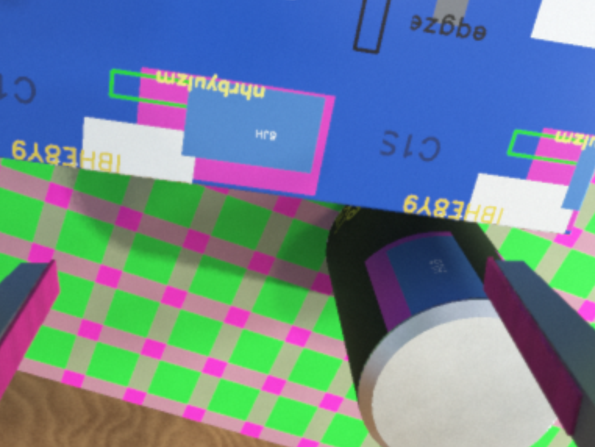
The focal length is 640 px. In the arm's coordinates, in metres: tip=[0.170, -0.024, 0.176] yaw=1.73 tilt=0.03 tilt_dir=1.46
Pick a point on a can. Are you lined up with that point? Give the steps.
Can: pixel (430, 341)
Spot straight below the gripper: (262, 122)
Offset right in the picture ≈ 0.054 m
Offset up in the picture ≈ -0.070 m
Picture right, in the arm's axes = (cos(yaw), sin(yaw)) = (cos(1.73), sin(1.73)) = (-0.159, 0.987)
Picture up, in the arm's axes = (-sin(yaw), cos(yaw)) = (-0.987, -0.159)
Move = offset right · picture right + offset up · picture up = 0.054 · (-0.159, 0.987) + (-0.070) · (-0.987, -0.159) = (0.061, 0.064) m
New position = tip + move = (0.170, -0.024) + (0.061, 0.064) = (0.231, 0.040) m
Distance to move = √(0.061² + 0.064²) = 0.088 m
Lined up (within 0.02 m)? 0.088 ≥ 0.02, so no
